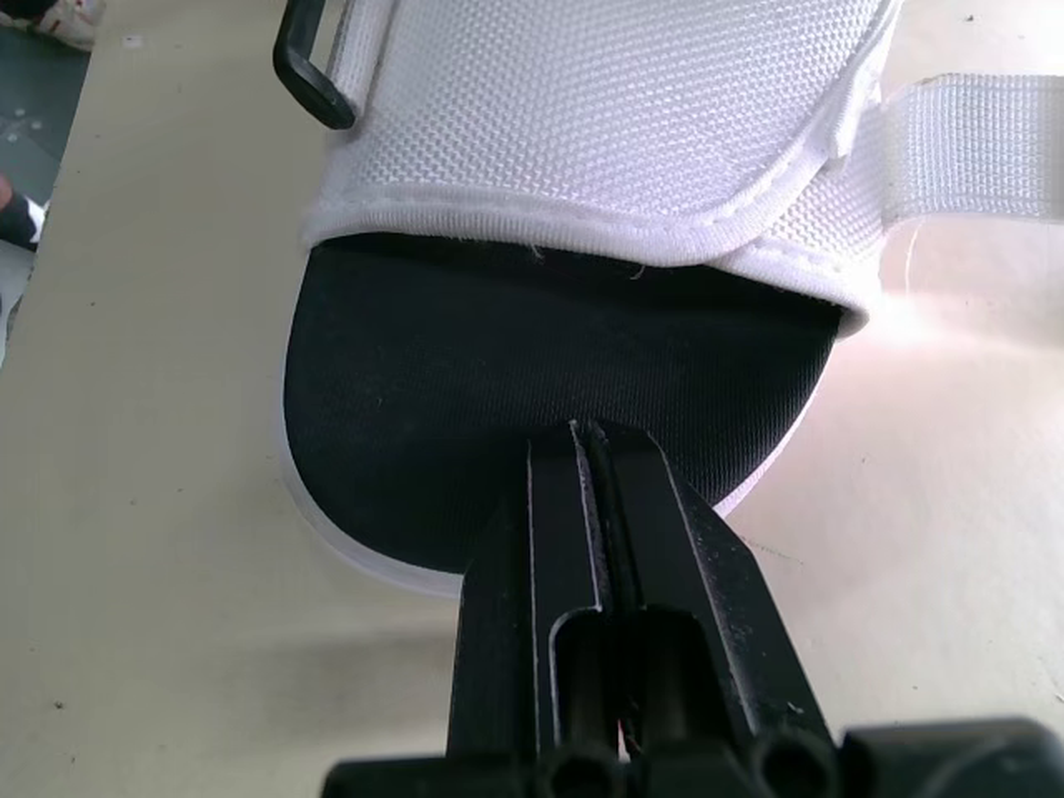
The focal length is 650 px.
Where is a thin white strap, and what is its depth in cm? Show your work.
Position in the image: (973, 142)
Opposite edges: (973, 75), (973, 211)
Apparent size = 211 - 75 = 136 px
Physical size ≈ 2.3 cm
Depth = focal length · physical size / apparent size = 650 · 2.3 / 136 = 11.0 cm
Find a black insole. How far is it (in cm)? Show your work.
Position in the image: (438, 349)
Opposite edges: (285, 386), (778, 443)
Apparent size = √((778 - 285)² + (443 - 386)²) = 496 px
Physical size ≈ 7.7 cm
Depth = focal length · physical size / apparent size = 650 · 7.7 / 496 = 10.1 cm
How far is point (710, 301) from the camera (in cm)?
10.4
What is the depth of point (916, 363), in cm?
11.9
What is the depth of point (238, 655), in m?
0.104
